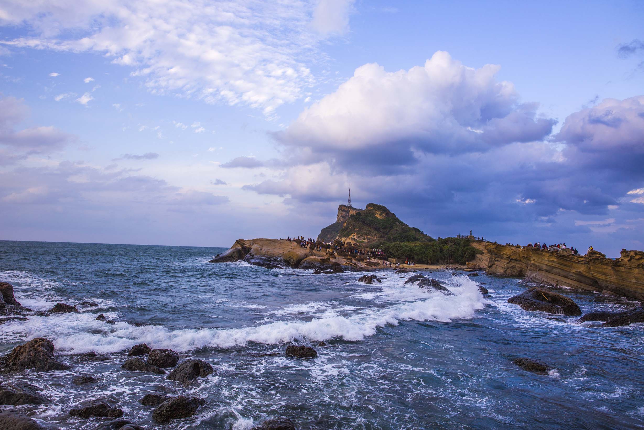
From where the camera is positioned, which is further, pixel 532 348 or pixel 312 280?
pixel 312 280

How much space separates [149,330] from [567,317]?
2204cm

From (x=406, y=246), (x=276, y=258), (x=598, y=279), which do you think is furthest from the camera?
(x=406, y=246)

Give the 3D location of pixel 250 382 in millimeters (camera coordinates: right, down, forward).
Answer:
(-1957, 4596, 9445)

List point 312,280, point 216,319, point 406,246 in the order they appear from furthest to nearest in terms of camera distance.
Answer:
1. point 406,246
2. point 312,280
3. point 216,319

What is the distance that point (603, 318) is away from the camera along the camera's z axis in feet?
60.3

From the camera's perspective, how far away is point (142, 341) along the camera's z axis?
1247 cm

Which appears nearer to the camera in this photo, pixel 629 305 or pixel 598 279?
pixel 629 305

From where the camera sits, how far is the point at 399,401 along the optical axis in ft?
27.9

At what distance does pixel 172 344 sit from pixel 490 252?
52182mm

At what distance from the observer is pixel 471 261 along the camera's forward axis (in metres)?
69.1

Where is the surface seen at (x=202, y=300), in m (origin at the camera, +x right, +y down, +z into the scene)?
(-7.96, 5.67, 22.80)

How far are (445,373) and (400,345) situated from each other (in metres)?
3.21

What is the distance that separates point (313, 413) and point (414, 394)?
2857 mm

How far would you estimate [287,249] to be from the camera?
57.0 meters

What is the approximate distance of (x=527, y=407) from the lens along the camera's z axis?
8328 millimetres

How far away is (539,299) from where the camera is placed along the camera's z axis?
75.2 ft

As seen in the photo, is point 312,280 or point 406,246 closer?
point 312,280

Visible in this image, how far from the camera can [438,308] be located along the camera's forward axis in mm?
20656

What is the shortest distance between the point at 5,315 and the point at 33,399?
10.5 meters

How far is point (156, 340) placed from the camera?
12469 millimetres

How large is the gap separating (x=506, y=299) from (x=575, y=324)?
9.44 m

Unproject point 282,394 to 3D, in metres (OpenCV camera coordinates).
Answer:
(-1.01, 4.57, 8.72)
